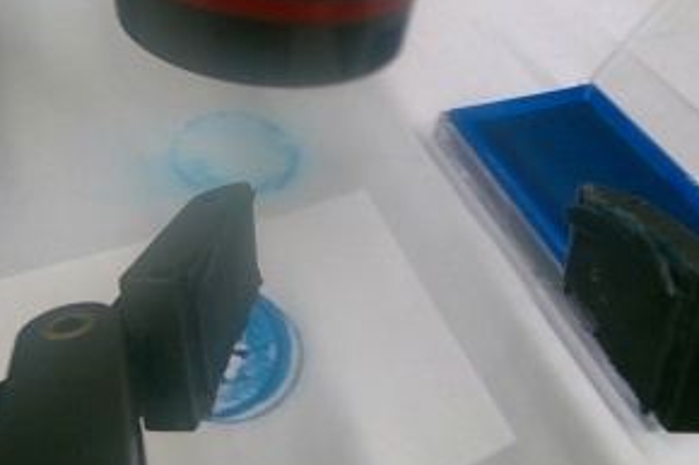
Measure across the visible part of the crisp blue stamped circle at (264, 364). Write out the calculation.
Physical size ~ 3.2 cm
Edges: (240, 420), (285, 319)
Size in pixels = sqrt((285 - 240)**2 + (420 - 319)**2) = 111 px
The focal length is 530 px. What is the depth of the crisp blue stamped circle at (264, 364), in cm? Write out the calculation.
Distance = focal length * physical size / size in pixels = 530 * 3.2 / 111 = 15.3 cm
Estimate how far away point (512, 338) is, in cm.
17.3
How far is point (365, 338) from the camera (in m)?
0.164
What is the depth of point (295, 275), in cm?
17.4
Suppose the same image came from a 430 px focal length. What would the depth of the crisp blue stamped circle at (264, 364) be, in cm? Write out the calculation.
Distance = focal length * physical size / size in pixels = 430 * 3.2 / 111 = 12.4 cm
